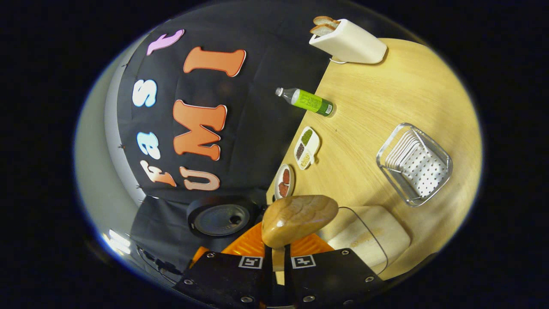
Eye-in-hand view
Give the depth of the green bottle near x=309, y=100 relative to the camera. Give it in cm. 35.3 cm
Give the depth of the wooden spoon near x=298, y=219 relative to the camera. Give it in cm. 7.2 cm
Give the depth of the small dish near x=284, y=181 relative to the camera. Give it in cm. 67.7 cm
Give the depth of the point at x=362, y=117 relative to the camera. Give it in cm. 27.8 cm
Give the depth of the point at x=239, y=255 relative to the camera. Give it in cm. 6.6 cm
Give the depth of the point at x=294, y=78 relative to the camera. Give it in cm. 50.1 cm
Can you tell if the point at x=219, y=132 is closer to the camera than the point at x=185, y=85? No
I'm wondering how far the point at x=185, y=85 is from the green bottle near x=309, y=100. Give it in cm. 55.2 cm
